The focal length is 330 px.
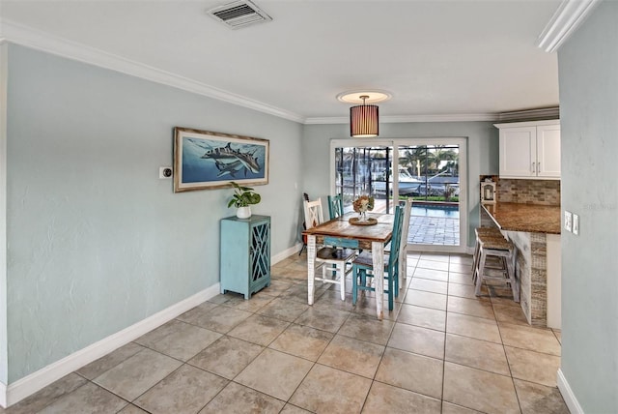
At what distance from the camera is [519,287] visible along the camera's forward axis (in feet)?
11.3

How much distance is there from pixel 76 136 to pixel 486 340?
11.6 feet

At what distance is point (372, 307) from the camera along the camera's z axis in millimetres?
3373

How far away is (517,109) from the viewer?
4637 mm

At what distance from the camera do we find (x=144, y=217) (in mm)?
2840

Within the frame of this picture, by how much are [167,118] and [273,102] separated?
5.15 feet

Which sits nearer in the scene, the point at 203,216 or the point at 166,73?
the point at 166,73

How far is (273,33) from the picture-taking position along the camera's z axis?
209 cm

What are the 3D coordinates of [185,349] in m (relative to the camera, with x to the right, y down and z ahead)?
(-0.98, 1.13, 2.59)

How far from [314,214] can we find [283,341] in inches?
71.8

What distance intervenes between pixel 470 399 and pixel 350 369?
30.5 inches

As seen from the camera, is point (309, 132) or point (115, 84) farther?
point (309, 132)

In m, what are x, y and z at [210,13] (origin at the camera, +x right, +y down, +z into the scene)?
(-0.56, -1.09, 1.83)

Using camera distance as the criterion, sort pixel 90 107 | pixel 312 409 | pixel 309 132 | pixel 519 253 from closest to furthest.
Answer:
pixel 312 409 < pixel 90 107 < pixel 519 253 < pixel 309 132

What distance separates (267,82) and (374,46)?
1307 mm

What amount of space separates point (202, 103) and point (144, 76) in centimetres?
70

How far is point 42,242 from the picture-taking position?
2.17 metres

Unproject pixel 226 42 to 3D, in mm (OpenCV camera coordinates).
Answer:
(-569, -1135, 2242)

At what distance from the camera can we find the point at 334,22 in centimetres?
195

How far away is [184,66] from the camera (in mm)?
2754

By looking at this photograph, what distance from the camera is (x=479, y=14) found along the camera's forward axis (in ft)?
6.13

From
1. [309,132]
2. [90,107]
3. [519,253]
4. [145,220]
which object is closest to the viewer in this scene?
[90,107]

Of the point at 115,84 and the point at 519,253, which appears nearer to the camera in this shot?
the point at 115,84
